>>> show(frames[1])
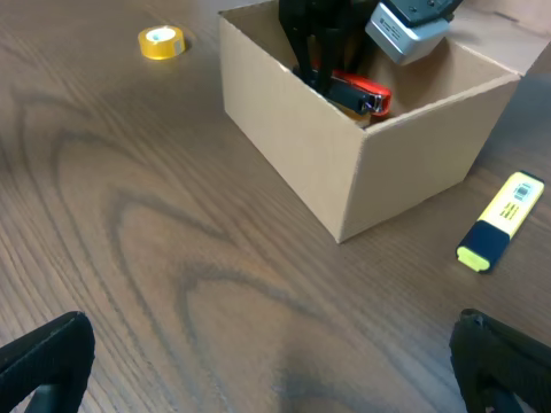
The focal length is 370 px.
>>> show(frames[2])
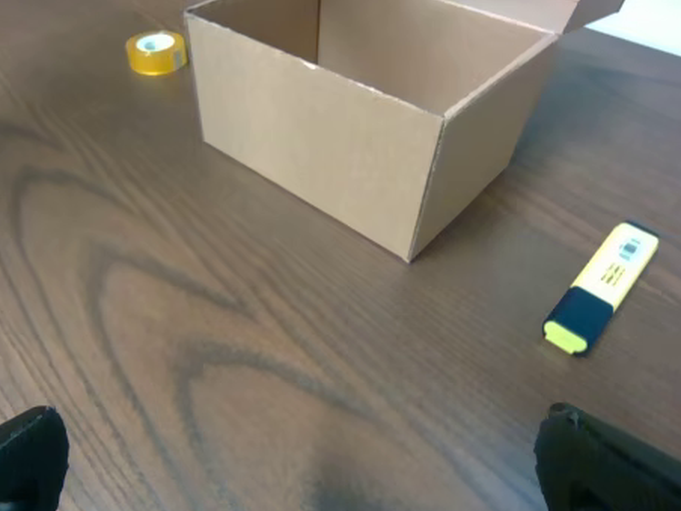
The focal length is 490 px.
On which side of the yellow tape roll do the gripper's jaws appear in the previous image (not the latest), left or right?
right
